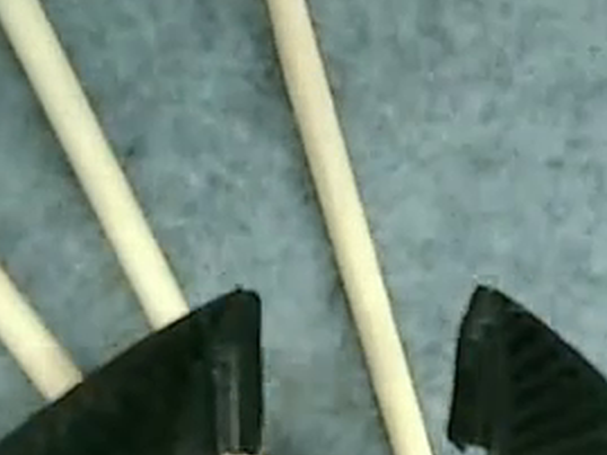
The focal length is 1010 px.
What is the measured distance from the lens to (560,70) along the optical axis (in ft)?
0.482

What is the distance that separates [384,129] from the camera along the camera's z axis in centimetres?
14.8

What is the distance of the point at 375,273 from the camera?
0.498 feet

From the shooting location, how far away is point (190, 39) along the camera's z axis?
14.3 centimetres

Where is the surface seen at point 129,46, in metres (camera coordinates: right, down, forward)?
(-0.025, -0.026, 0.143)

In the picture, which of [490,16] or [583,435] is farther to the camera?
[490,16]

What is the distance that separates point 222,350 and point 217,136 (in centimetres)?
4.1

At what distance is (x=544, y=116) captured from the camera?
148mm

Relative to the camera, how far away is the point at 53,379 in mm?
154

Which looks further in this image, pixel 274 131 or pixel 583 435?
pixel 274 131

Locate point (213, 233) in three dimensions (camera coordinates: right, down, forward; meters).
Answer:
(-0.013, 0.001, 0.151)

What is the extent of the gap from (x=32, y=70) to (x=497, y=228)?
71 mm

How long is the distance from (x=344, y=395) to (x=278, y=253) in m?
0.025

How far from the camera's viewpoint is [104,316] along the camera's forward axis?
153 mm

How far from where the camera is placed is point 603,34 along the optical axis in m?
0.146

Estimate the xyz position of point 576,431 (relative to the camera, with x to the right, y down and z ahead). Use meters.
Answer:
(0.027, 0.020, 0.102)

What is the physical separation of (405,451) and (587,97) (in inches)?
2.38

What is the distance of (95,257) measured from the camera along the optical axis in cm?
15.1
